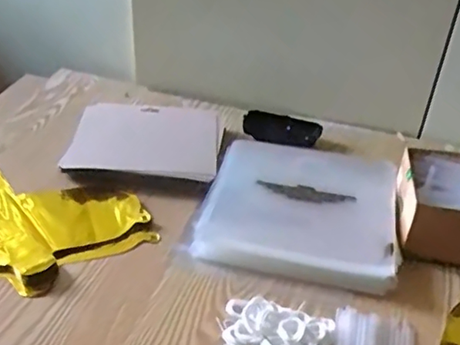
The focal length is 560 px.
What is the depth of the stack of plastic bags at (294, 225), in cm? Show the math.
Endpoints: (193, 225), (400, 263)
Physical size ≈ 24.7 cm
Size in pixels = √((400 − 193)² + (263 − 225)²) = 210 px
Depth = focal length × physical size ÷ size in pixels = 560 × 24.7 ÷ 210 = 65.9 cm
